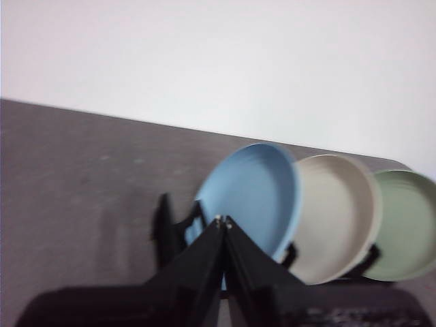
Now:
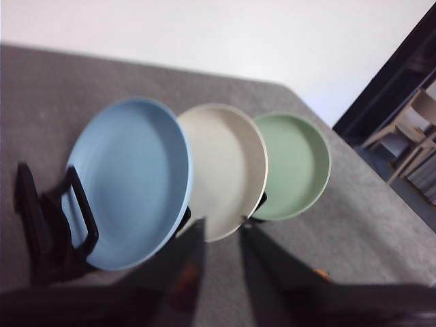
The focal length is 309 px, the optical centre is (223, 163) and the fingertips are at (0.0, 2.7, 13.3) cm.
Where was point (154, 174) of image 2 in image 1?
[266, 208]
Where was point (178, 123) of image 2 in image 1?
[292, 165]
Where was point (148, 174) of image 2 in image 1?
[261, 208]
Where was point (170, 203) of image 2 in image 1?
[276, 235]
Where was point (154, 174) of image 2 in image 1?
[266, 207]
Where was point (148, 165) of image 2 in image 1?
[261, 200]
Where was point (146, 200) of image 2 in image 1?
[255, 231]
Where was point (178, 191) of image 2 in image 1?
[283, 224]
